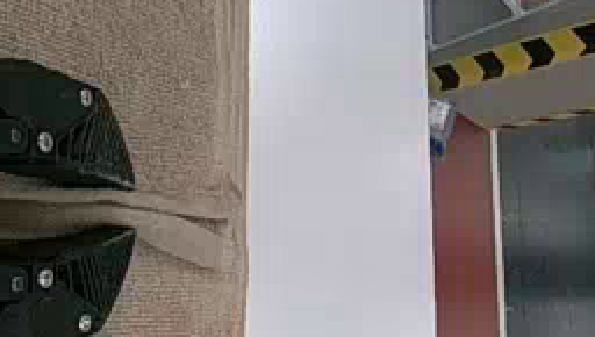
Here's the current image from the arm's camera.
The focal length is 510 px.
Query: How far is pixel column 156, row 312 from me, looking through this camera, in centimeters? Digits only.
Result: 21.8
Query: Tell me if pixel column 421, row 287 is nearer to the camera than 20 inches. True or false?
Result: True
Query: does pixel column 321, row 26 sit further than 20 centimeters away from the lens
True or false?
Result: True
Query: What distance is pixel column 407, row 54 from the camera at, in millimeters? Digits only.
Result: 441
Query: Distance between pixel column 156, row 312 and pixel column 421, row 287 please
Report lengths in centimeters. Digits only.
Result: 25.2
